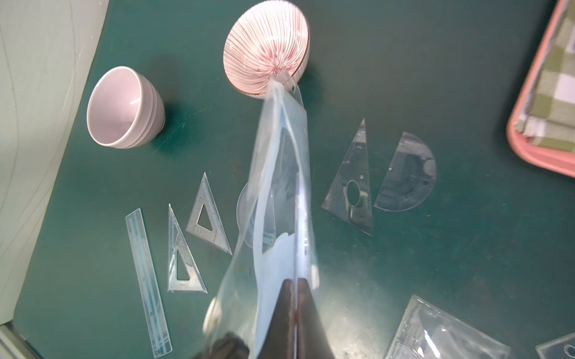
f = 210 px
- From this vantage point, how far off is the surface at (403, 41)?
A) 250 millimetres B) 145 millimetres
- A)
- I need the actual distance from the lilac bowl at (125, 106) to the surface at (403, 41), not the on-screen one.
A) 623 millimetres B) 431 millimetres
- B)
- Estimate how far from the lens the lilac bowl at (125, 106) is.
A) 187 millimetres B) 349 millimetres C) 649 millimetres D) 101 millimetres
- B)
